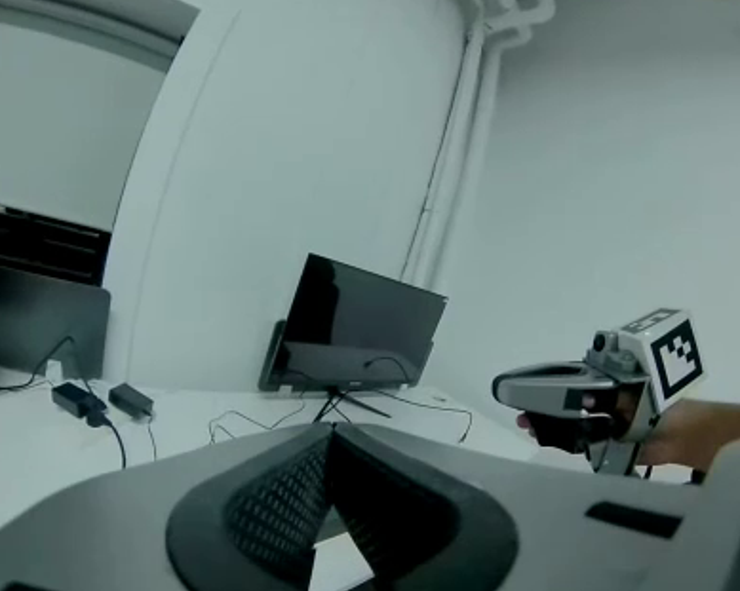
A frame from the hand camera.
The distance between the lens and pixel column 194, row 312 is 741 mm.
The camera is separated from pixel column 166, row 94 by 514 mm.
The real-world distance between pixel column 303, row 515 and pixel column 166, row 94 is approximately 866 mm.
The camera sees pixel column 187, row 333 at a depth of 737 mm.
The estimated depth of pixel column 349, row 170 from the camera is 990 mm.
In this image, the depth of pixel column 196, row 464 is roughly 66 mm.
